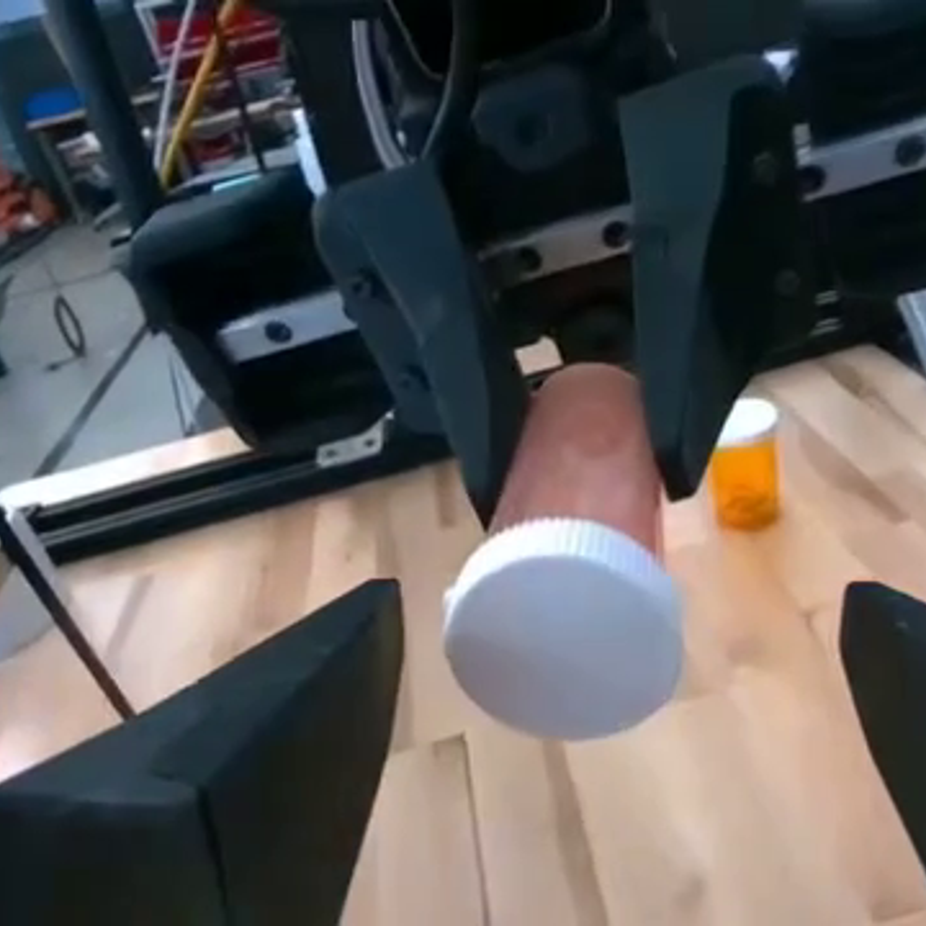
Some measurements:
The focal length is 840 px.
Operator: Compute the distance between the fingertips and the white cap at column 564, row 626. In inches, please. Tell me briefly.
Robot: Around 0.8 in, I'd say.
